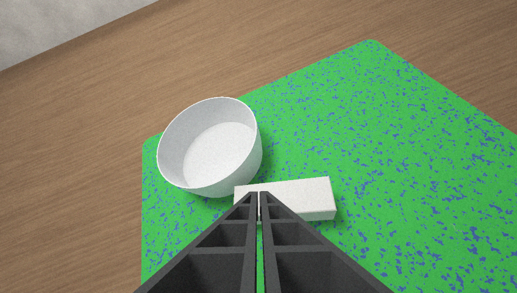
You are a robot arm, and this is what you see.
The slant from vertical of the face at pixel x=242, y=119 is 9°.
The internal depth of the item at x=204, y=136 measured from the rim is 4.0 cm.
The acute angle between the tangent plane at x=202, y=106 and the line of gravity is 3°.
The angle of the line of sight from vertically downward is 34°.
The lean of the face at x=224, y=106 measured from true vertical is 4°.
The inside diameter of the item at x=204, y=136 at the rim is 10.7 cm.
